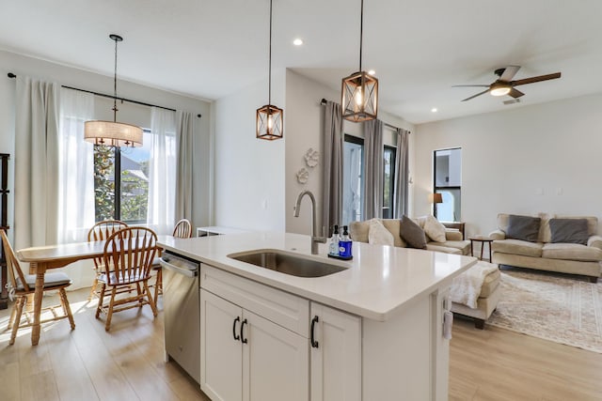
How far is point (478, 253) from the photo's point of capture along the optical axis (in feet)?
19.6

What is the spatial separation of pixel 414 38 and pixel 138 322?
13.5 ft

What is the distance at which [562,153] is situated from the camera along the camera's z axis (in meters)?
5.18

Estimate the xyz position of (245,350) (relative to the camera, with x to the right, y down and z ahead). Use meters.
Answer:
(-0.27, 0.74, 1.42)

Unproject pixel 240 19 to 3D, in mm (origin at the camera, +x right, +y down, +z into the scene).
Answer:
(-582, -1743, 2770)

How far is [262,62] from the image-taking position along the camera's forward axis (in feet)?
12.1

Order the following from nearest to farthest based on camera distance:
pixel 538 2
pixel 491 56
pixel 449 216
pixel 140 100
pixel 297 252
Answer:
pixel 297 252 → pixel 538 2 → pixel 491 56 → pixel 140 100 → pixel 449 216

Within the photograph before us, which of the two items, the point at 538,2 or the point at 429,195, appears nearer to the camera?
the point at 538,2

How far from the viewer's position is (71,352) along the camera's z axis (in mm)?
2305

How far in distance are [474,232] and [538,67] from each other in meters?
3.44

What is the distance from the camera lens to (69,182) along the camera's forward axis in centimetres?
372

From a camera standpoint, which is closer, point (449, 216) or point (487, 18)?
point (487, 18)

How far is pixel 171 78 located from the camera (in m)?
4.20

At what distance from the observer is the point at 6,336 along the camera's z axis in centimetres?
253

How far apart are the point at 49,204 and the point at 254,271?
3644mm

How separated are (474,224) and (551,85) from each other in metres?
2.85

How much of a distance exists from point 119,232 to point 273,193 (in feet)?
6.43

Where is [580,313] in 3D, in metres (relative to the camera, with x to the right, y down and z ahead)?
(3.00, 1.21, 3.09)

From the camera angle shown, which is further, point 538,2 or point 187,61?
point 187,61

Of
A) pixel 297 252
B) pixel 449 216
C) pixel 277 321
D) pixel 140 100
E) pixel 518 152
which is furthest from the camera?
pixel 449 216

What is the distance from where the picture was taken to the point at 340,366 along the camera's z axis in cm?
104

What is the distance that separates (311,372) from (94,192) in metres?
4.17

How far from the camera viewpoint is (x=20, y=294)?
243 cm
